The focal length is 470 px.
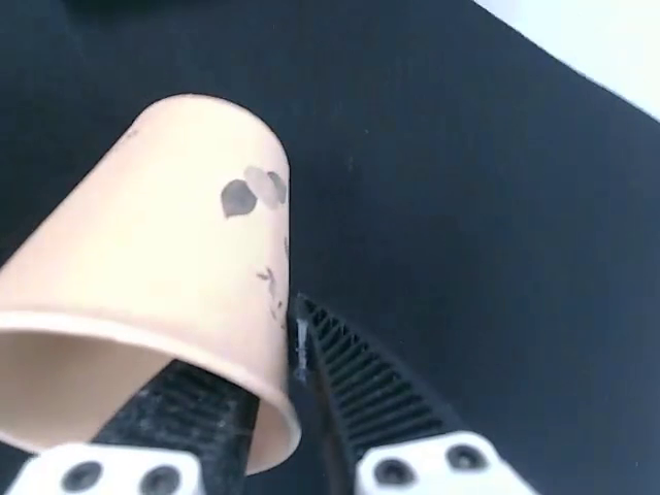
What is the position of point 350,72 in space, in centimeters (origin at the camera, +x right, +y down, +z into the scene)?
(1.7, -10.8, 30.0)

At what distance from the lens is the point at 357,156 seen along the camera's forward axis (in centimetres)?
29.6

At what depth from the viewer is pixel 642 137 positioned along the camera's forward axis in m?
0.375

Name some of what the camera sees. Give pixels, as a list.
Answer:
- paper cup [176, 259]

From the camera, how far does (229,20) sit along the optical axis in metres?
0.278

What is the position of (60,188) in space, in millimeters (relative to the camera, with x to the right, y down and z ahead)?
(-134, -27, 239)

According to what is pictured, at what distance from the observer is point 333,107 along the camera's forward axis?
0.965ft

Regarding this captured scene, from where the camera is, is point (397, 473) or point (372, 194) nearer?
point (397, 473)

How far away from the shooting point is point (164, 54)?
0.864 feet

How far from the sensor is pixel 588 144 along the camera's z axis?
1.168 feet

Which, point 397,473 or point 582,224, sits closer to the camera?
point 397,473

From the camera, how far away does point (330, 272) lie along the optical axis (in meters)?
0.282

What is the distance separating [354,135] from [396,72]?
5.5 centimetres

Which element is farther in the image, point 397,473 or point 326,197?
point 326,197

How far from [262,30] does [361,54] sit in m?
0.065

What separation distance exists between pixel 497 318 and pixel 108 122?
0.268 m

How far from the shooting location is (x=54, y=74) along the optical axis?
244mm

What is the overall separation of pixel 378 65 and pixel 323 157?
76mm
